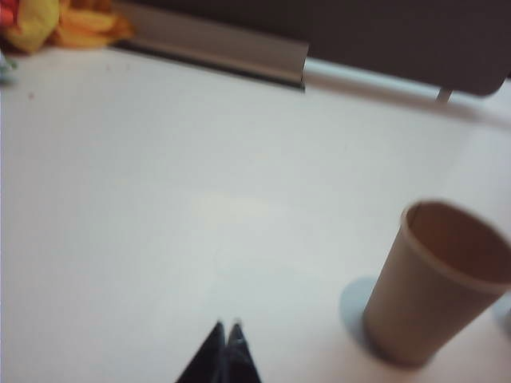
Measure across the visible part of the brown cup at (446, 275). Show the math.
Physical size ≈ 11.4 cm
Edge pixels: (410, 367), (471, 214)
Apparent size = √((471 - 410)² + (367 - 214)²) = 165 px
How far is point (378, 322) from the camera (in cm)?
25.1
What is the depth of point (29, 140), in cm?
36.3
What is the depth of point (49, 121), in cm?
39.8
